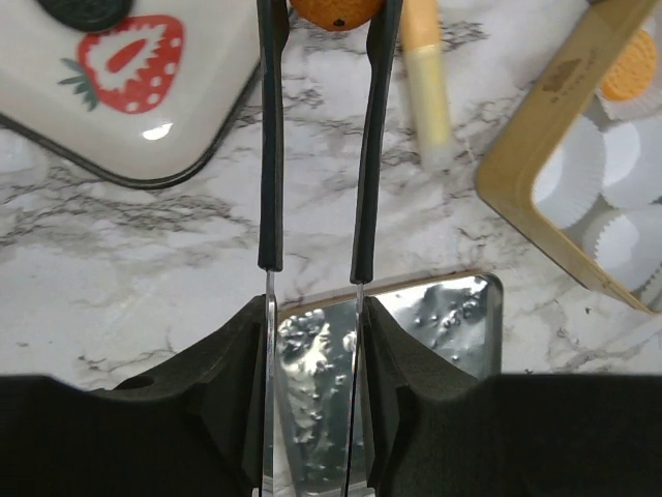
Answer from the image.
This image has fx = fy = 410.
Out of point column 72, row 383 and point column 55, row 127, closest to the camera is point column 55, row 127.
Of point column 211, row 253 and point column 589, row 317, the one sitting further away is point column 589, row 317.
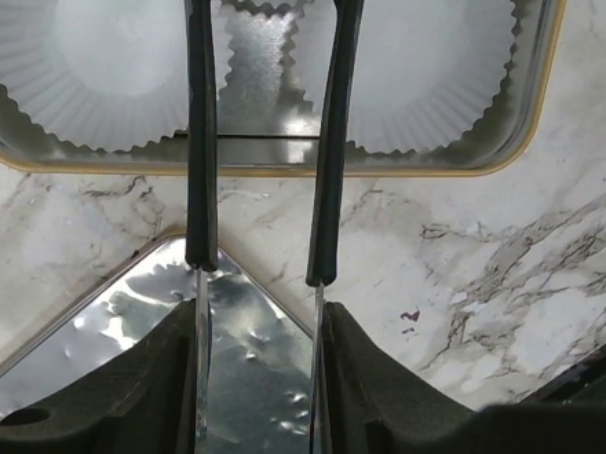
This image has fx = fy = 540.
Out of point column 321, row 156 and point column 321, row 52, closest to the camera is point column 321, row 156.
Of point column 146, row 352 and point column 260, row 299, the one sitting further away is point column 260, row 299.
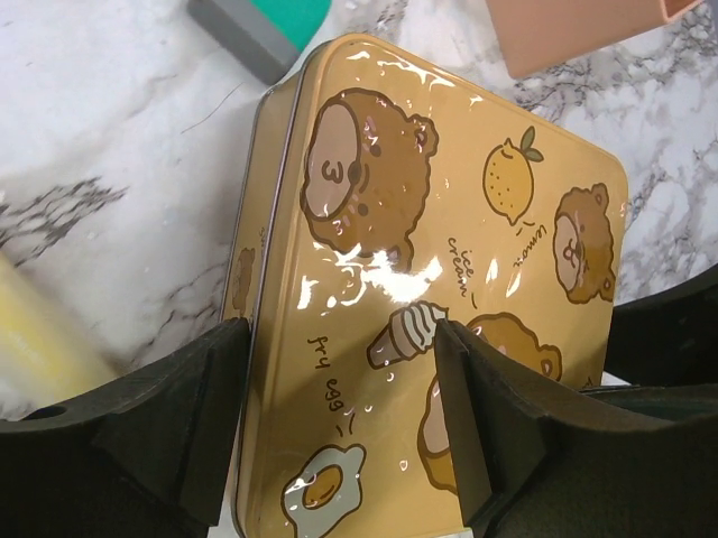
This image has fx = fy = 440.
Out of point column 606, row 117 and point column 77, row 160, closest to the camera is point column 77, row 160.
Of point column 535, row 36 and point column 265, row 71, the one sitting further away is point column 535, row 36.
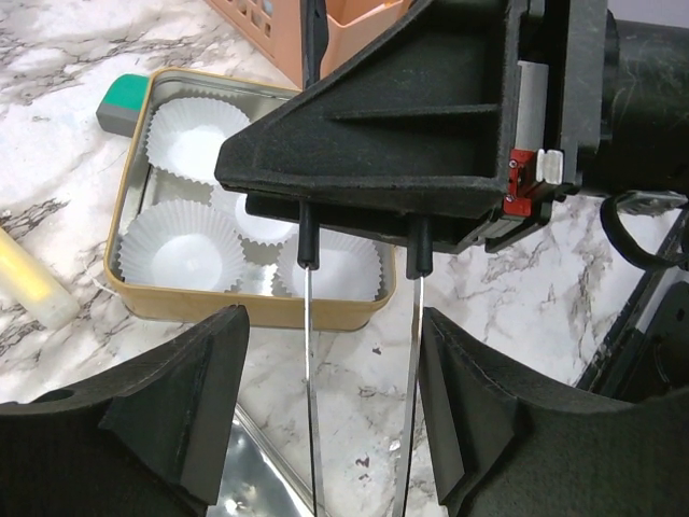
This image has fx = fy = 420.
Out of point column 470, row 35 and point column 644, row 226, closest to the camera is point column 470, row 35.
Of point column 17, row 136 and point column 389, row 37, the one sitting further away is point column 17, row 136.
